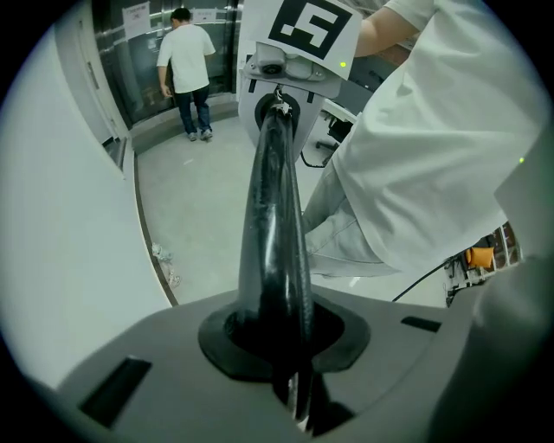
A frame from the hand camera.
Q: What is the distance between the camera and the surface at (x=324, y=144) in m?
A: 1.676 m
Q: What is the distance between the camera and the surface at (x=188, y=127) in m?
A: 1.269 m
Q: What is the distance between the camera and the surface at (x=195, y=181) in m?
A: 1.157 m
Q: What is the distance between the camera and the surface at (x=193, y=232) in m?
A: 0.953 m
